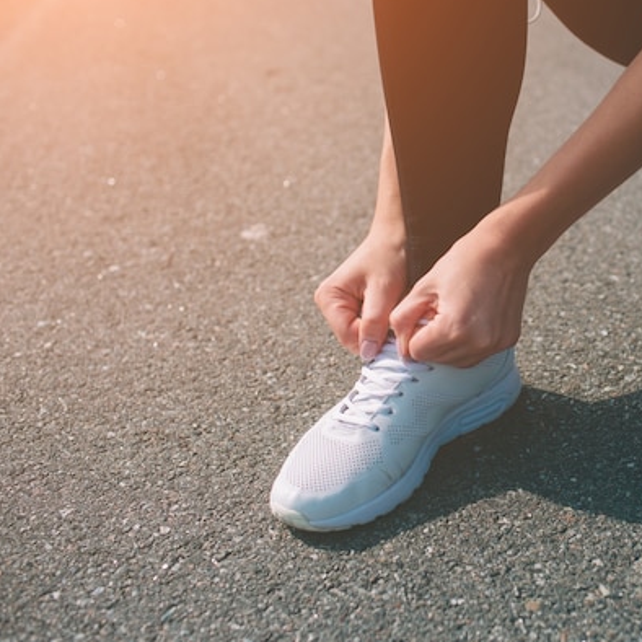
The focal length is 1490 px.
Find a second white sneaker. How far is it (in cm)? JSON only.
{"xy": [385, 439], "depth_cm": 111.9}
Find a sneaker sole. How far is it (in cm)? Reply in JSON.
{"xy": [421, 461], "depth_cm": 114.0}
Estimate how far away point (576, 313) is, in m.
1.365
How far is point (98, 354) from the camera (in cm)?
132.1
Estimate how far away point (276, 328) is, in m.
1.357
